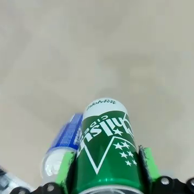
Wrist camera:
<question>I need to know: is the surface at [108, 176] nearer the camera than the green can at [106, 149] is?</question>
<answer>yes</answer>
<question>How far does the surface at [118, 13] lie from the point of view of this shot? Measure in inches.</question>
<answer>Estimated at 11.5 inches.</answer>
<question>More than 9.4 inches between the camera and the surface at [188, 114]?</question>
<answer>yes</answer>
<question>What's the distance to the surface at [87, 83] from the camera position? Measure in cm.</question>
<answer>Depth: 31.1 centimetres.</answer>
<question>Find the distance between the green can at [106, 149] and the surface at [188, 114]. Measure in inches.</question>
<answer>I'd say 9.5 inches.</answer>
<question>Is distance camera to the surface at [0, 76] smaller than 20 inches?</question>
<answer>yes</answer>
